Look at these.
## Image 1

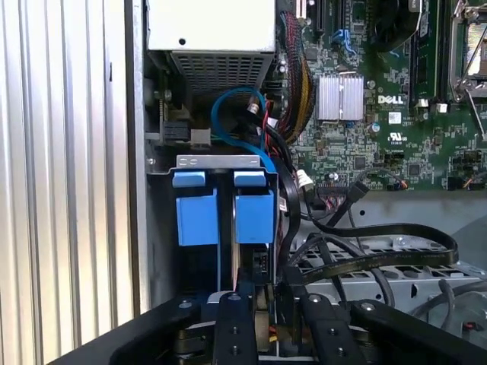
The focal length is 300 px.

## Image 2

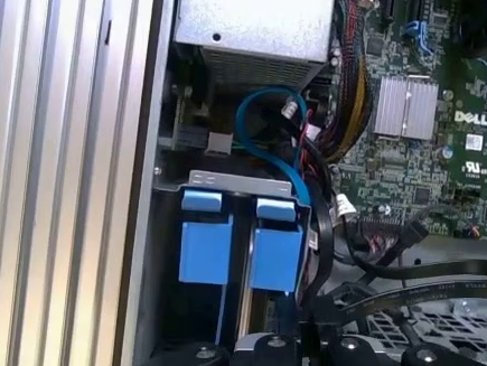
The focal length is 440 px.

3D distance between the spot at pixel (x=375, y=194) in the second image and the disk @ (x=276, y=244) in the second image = 6.4 inches.
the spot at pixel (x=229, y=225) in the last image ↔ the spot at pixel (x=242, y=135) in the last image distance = 3.0 inches.
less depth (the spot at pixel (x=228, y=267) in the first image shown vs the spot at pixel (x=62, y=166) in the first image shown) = The spot at pixel (x=228, y=267) in the first image shown.
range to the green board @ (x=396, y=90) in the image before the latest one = 11.8 inches.
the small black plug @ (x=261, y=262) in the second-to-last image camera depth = 6.7 inches.
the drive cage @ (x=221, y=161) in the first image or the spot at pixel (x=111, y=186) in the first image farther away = The spot at pixel (x=111, y=186) in the first image.
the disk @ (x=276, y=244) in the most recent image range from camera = 7.5 inches.
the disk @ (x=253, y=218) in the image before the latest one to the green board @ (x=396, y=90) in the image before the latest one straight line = 9.1 inches.
